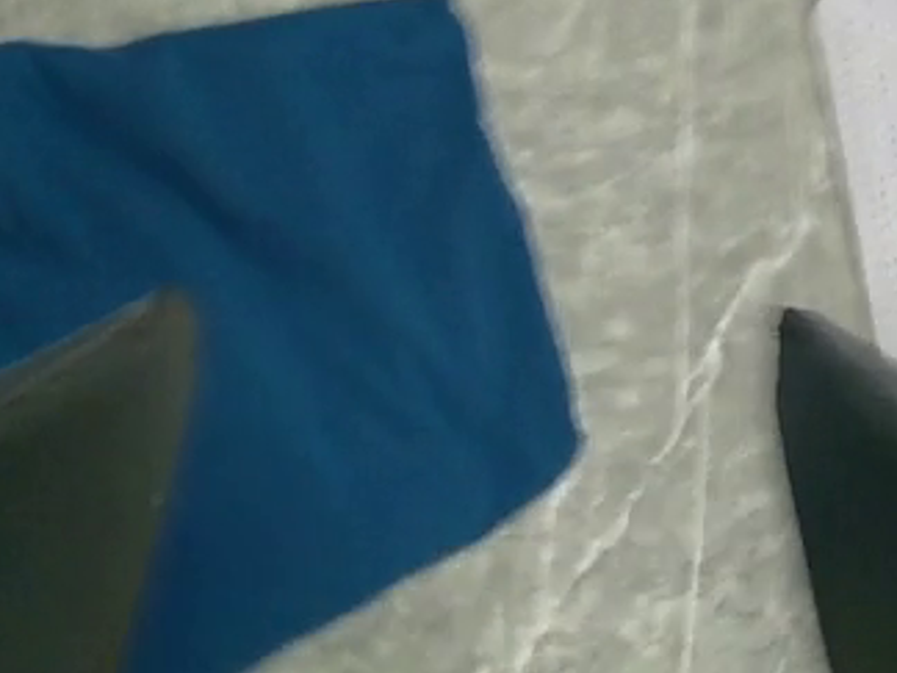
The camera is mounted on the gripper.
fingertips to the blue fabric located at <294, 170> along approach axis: 18.8 cm.
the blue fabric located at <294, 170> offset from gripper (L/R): 8.3 cm to the left.
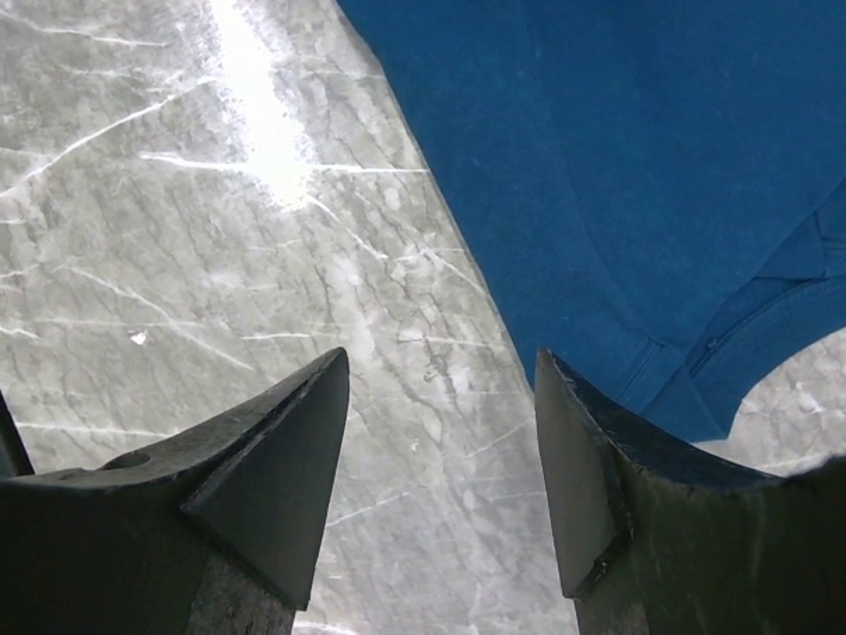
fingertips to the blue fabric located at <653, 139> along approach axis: 11.9 cm.
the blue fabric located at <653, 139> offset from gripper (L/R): 8.7 cm to the right.
